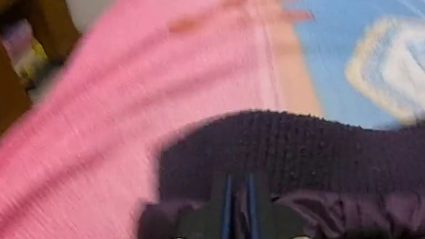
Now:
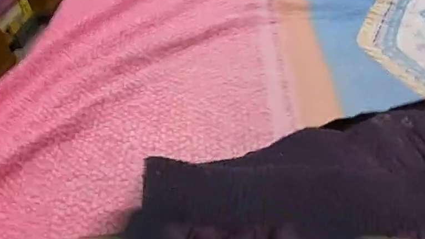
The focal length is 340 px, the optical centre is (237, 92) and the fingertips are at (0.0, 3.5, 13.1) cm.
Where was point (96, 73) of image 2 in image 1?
[113, 112]
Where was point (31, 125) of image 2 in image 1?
[57, 156]
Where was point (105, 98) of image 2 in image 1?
[123, 133]
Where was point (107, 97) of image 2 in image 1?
[124, 133]
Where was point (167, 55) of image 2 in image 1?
[177, 95]
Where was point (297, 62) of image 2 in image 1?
[292, 97]
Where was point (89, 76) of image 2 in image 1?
[108, 114]
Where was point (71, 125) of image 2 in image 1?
[93, 156]
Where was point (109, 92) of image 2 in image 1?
[127, 128]
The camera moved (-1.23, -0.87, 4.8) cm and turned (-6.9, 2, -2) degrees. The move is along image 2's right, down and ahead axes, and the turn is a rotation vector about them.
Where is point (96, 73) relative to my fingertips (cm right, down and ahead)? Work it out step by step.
In image 1: (113, 112)
Lens distortion: too large to triangulate
Depth by eye ≈ 34.2 cm
Right of the camera ≈ -15.2 cm
Down from the camera ≈ -2.0 cm
From the fingertips = (right, down, depth) - fingertips = (-15.2, -2.0, 34.2) - (0.0, 3.5, 13.1) = (-15.2, -5.5, 21.1) cm
Would the fingertips close on that exact spot? no
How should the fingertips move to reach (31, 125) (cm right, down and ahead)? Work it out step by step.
In image 1: (57, 156)
Lens distortion: too large to triangulate
Depth by eye ≈ 29.5 cm
Right of the camera ≈ -20.8 cm
Down from the camera ≈ 3.3 cm
From the fingertips = (right, down, depth) - fingertips = (-20.8, 3.3, 29.5) - (0.0, 3.5, 13.1) = (-20.8, -0.2, 16.4) cm
Would the fingertips close on that exact spot? no
